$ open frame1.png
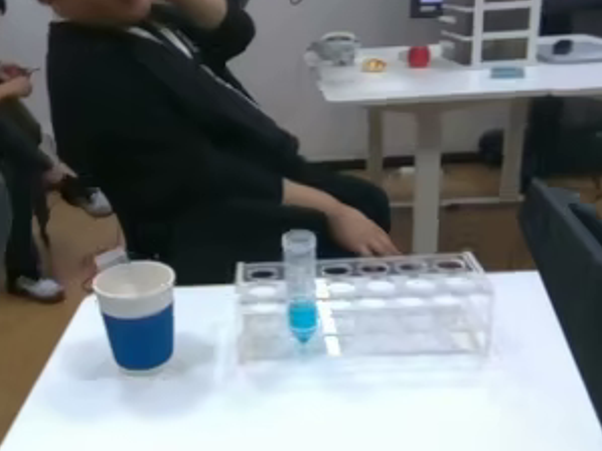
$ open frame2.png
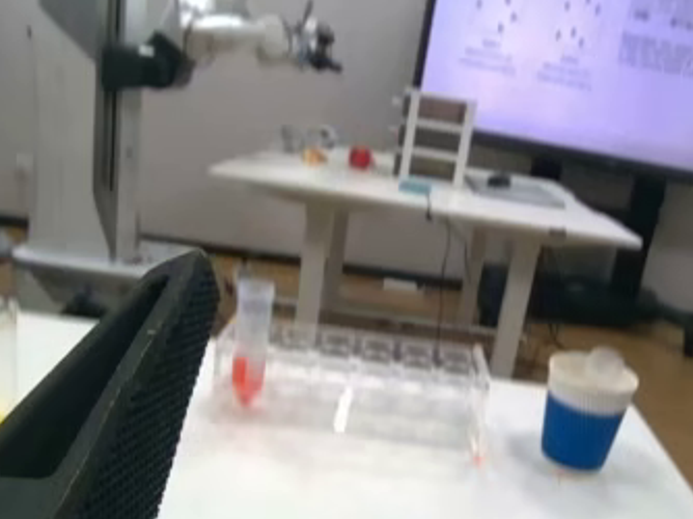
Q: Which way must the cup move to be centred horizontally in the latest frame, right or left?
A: Left.
